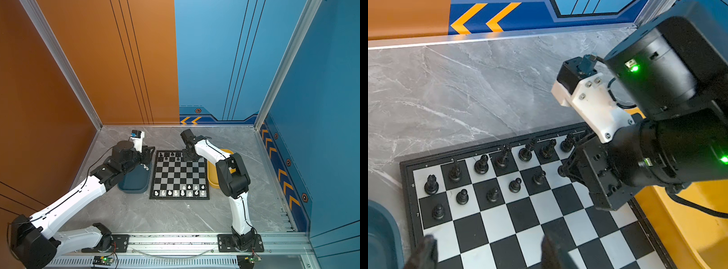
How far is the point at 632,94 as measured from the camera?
226 millimetres

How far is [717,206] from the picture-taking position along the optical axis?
0.507 m

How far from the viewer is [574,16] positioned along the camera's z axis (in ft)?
2.252

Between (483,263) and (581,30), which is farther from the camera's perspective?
(581,30)

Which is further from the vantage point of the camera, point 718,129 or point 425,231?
point 425,231

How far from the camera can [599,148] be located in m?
0.290

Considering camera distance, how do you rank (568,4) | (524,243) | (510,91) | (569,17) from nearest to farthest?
(524,243)
(510,91)
(568,4)
(569,17)

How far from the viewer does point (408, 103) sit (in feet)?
1.275

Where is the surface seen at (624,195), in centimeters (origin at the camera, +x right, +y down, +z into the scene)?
(7.1, 5.4, 29.3)

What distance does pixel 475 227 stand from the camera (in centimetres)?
32.3

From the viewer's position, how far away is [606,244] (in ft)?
1.261

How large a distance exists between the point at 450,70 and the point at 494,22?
18.1cm

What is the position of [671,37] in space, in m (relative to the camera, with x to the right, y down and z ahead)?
(0.081, -0.063, 0.194)

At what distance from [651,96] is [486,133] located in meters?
0.272

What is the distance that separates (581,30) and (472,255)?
556 millimetres

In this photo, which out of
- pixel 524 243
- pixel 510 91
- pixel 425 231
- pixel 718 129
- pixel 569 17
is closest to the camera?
pixel 718 129

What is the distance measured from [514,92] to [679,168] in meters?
0.312

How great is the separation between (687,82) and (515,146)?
0.829 ft

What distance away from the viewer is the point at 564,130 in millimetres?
457

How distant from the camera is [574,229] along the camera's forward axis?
1.236 feet

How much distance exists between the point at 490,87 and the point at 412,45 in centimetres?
17.4

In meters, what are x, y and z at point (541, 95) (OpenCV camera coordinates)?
(-0.015, -0.073, 0.510)

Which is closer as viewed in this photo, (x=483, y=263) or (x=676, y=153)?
(x=676, y=153)
